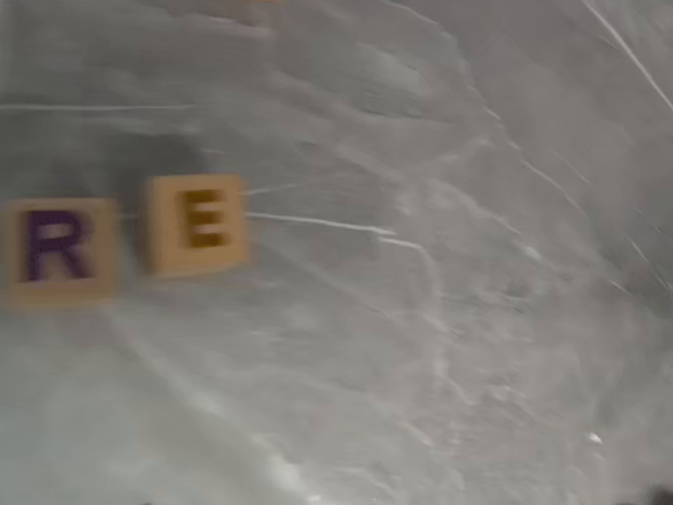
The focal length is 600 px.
If you stood behind the camera looking the way it points, which hand would be on the side of the light-wood letter block at [200, 235]: left or right?
left
Does the light-wood letter block at [200, 235] come after or before the image centre in a right-to-left scan?
after
